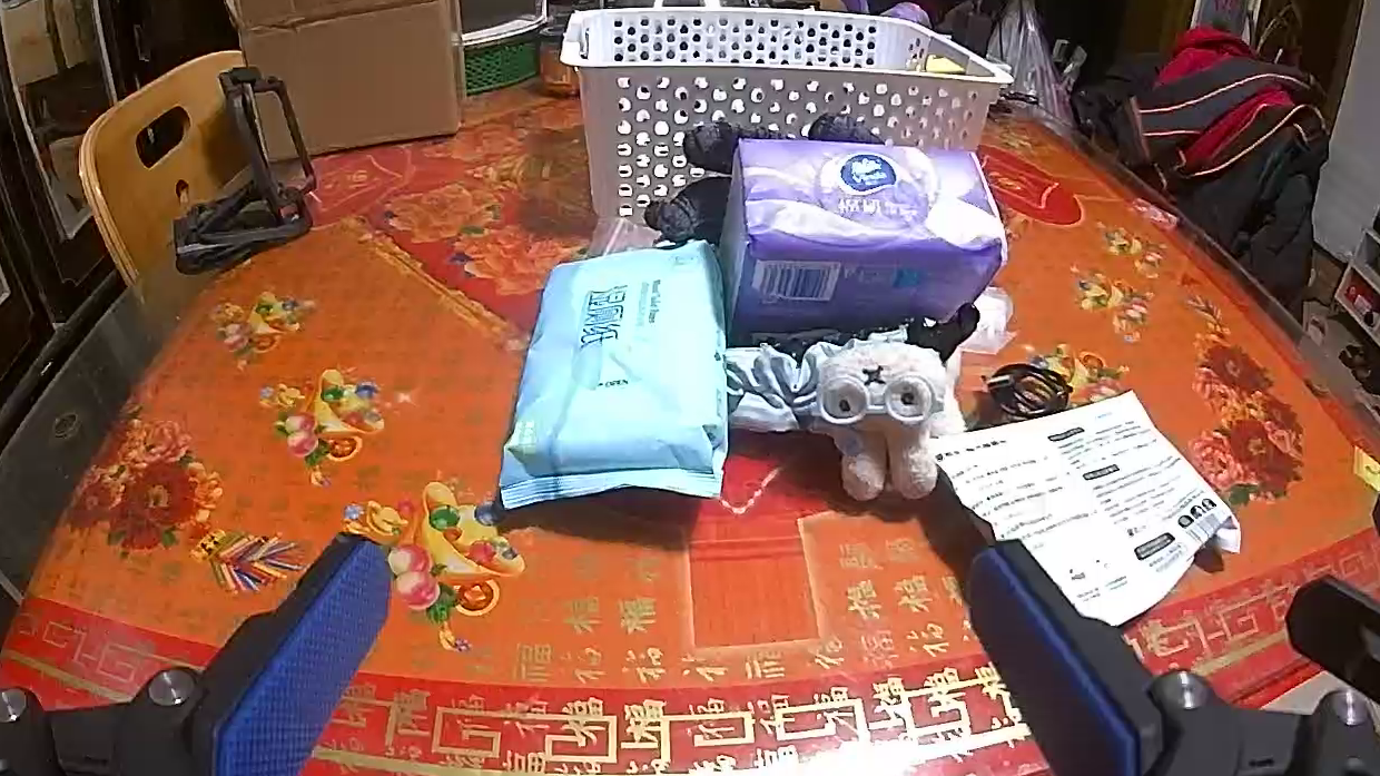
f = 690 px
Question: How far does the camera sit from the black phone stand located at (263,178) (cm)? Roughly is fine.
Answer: The black phone stand located at (263,178) sits about 42 centimeters away.

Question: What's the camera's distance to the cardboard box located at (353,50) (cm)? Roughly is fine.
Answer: The camera is 53 centimeters from the cardboard box located at (353,50).

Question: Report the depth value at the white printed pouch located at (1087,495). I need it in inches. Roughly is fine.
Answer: Maybe 10 inches.

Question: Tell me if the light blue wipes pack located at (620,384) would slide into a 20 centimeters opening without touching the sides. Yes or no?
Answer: yes

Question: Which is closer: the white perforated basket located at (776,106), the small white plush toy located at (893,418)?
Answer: The closer one is the small white plush toy.

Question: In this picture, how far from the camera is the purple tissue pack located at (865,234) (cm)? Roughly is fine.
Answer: 28 centimeters.

